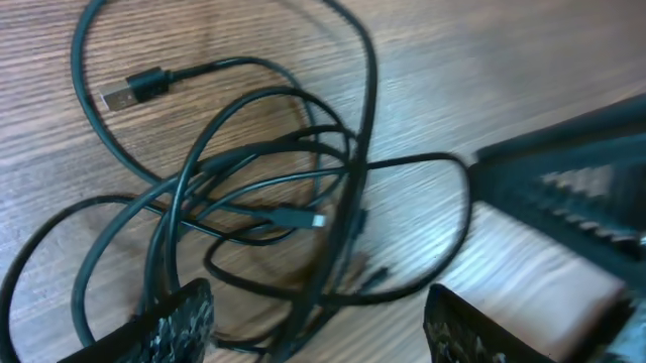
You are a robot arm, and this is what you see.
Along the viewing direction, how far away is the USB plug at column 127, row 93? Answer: Roughly 156 millimeters
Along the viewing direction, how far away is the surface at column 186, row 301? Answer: Roughly 76 millimeters
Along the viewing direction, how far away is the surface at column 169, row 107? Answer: Roughly 165 millimeters
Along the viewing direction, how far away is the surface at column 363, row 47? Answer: Roughly 218 millimeters
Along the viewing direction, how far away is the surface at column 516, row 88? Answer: Roughly 296 millimeters
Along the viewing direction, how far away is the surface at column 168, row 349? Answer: Roughly 69 millimeters
